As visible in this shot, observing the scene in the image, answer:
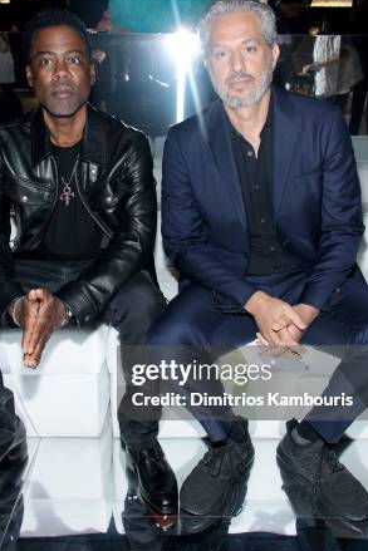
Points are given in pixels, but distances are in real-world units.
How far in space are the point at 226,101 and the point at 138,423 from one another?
0.93m

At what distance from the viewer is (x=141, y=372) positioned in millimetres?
1940

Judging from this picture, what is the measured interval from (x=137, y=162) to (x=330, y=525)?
115 cm

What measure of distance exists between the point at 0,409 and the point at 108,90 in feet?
4.58

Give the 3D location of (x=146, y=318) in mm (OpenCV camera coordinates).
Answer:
(-107, 120, 1934)

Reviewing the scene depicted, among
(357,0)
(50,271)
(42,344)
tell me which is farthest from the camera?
(357,0)

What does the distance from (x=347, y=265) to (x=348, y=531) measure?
70cm

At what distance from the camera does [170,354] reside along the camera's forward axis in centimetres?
186

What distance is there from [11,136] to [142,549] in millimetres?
1240

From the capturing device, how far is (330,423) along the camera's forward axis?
71.6 inches

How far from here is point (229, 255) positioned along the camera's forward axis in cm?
200

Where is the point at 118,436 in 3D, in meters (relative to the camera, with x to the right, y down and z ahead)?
(-0.20, 0.50, 2.16)

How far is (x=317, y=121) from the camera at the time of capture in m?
1.91

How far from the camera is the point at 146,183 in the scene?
2.06m

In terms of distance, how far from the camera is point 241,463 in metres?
1.97

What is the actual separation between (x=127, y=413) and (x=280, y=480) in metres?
0.48

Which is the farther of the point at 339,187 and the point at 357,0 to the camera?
the point at 357,0

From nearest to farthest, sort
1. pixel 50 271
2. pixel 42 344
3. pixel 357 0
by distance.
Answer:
pixel 42 344
pixel 50 271
pixel 357 0

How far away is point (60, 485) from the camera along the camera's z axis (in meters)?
1.96

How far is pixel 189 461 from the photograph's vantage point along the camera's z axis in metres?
2.05

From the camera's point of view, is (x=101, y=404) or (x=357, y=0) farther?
(x=357, y=0)

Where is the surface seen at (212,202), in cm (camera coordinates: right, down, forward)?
(8, -21, 194)

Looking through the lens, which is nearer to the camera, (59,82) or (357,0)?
(59,82)
